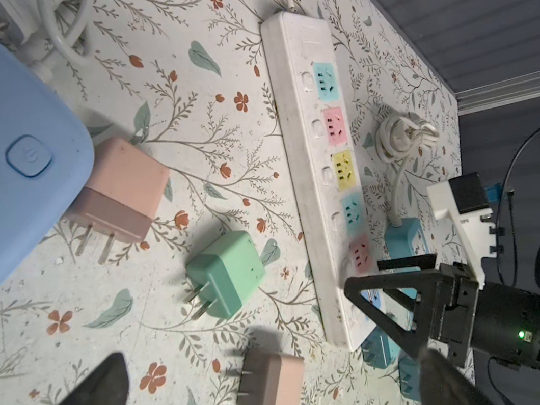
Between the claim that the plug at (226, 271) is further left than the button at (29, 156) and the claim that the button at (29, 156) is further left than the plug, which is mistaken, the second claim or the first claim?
The first claim.

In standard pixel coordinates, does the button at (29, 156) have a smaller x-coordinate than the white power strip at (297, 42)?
Yes.

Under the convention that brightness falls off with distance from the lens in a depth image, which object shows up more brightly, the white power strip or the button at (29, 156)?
The button.

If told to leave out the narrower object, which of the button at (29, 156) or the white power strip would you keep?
The white power strip.

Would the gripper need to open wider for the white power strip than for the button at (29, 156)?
Yes.

